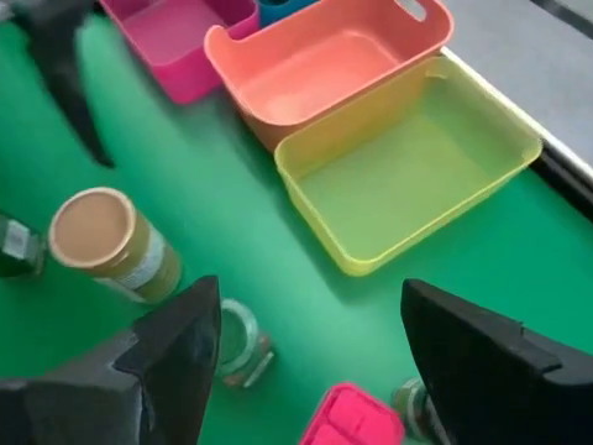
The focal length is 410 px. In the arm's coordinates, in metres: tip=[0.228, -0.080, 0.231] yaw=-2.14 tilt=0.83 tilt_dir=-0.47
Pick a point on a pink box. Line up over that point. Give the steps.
Pink box: at (355, 420)
Spot straight below the gripper: (319, 382)
Error right in the picture ≈ 0.019 m
Error up in the picture ≈ -0.028 m
Picture right, in the arm's axes = (cos(yaw), sin(yaw)) = (cos(-2.14), sin(-2.14)) = (-0.539, -0.842)
Picture up, in the arm's axes = (-sin(yaw), cos(yaw)) = (0.842, -0.539)
Move = error right * picture right + error up * picture up = 0.019 * (-0.539, -0.842) + (-0.028) * (0.842, -0.539) = (-0.034, -0.001) m
Target = tip + move = (0.228, -0.080) + (-0.034, -0.001) = (0.194, -0.081) m
Distance to move = sqrt((-0.034)^2 + (-0.001)^2) = 0.034 m
Lined up to begin with (within 0.02 m)? 0.034 >= 0.02, so no
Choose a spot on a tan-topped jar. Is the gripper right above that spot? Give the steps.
Tan-topped jar: at (108, 242)
Spot straight below the gripper: (319, 382)
Error right in the picture ≈ -0.132 m
Error up in the picture ≈ 0.075 m
Picture right, in the arm's axes = (cos(yaw), sin(yaw)) = (cos(-2.14), sin(-2.14)) = (-0.539, -0.842)
Picture up, in the arm's axes = (-sin(yaw), cos(yaw)) = (0.842, -0.539)
Move = error right * picture right + error up * picture up = -0.132 * (-0.539, -0.842) + 0.075 * (0.842, -0.539) = (0.134, 0.071) m
Target = tip + move = (0.228, -0.080) + (0.134, 0.071) = (0.362, -0.009) m
Distance to move = sqrt(0.134^2 + 0.071^2) = 0.152 m
Lined up (within 0.02 m)? 0.152 >= 0.02, so no
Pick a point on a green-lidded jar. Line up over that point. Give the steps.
Green-lidded jar: at (4, 245)
Spot straight below the gripper: (319, 382)
Error right in the picture ≈ -0.254 m
Error up in the picture ≈ 0.100 m
Picture right, in the arm's axes = (cos(yaw), sin(yaw)) = (cos(-2.14), sin(-2.14)) = (-0.539, -0.842)
Picture up, in the arm's axes = (-sin(yaw), cos(yaw)) = (0.842, -0.539)
Move = error right * picture right + error up * picture up = -0.254 * (-0.539, -0.842) + 0.100 * (0.842, -0.539) = (0.221, 0.160) m
Target = tip + move = (0.228, -0.080) + (0.221, 0.160) = (0.449, 0.080) m
Distance to move = sqrt(0.221^2 + 0.160^2) = 0.273 m
Lined up to begin with (within 0.02 m)? 0.273 >= 0.02, so no
